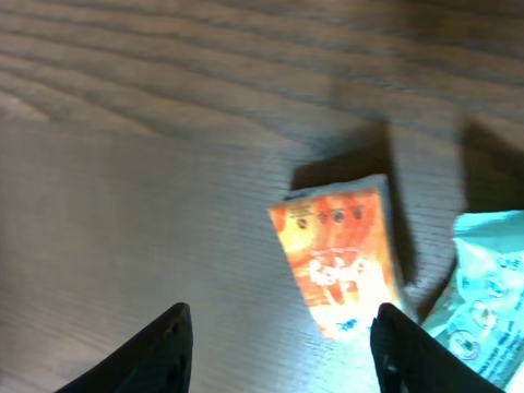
1. How long is it, the long red packet seen at 330,219?
A: 4.7 in
B: 0.9 in
C: 2.7 in
D: 1.5 in
C
2. Jaw opening for the long red packet seen at 330,219?
A: 0.5 in
B: 1.8 in
C: 3.2 in
D: 1.0 in
B
3. Estimate how far from the lens the long red packet seen at 330,219 is.
A: 5.8 in
B: 3.5 in
C: 1.2 in
D: 2.1 in
A
